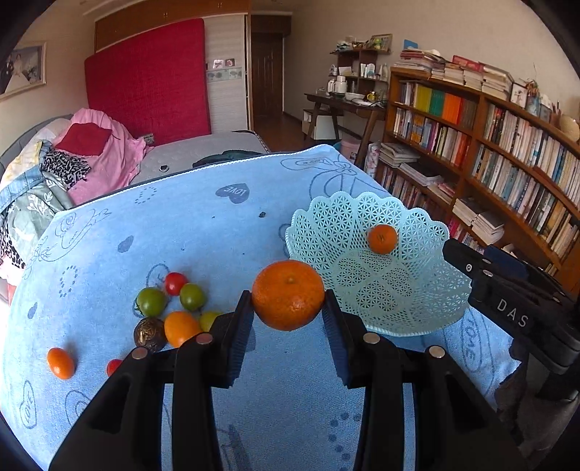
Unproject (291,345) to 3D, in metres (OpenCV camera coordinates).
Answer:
(0.004, 0.102, 0.196)

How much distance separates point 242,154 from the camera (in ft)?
3.386

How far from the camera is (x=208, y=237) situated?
0.308 meters

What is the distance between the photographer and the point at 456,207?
1056 mm

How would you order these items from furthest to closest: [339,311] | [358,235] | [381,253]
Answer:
1. [358,235]
2. [381,253]
3. [339,311]

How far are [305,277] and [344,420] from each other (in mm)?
144

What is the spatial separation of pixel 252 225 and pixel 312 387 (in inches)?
9.17

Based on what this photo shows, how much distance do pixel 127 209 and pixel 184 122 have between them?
2708mm

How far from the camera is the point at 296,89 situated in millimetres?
3770

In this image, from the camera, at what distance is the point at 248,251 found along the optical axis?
0.289 m

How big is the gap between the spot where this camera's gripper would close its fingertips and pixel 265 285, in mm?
29

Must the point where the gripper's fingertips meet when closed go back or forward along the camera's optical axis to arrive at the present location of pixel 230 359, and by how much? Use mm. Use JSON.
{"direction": "back", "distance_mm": 64}

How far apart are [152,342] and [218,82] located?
3.372 meters

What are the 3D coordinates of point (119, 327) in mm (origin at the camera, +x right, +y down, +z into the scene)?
(-197, 103, 191)

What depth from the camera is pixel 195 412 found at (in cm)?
4.1

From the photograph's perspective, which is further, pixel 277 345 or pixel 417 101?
pixel 417 101

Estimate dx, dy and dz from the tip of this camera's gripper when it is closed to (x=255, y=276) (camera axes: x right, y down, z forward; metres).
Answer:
(-0.039, 0.009, 0.129)

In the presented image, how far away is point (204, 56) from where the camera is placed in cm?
198.6

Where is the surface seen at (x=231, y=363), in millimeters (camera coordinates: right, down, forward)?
(-19, 42, 66)

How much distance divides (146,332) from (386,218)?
12.81 inches

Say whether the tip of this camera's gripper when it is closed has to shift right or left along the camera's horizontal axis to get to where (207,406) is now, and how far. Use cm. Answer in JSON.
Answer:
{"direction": "left", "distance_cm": 2.1}

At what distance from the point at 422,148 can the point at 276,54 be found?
478.5 centimetres

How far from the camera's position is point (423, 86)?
1.085 meters

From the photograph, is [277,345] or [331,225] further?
[331,225]

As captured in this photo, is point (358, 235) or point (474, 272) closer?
point (474, 272)

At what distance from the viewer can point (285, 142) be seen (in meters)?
2.936

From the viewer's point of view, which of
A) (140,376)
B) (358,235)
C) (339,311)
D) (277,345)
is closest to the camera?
(140,376)
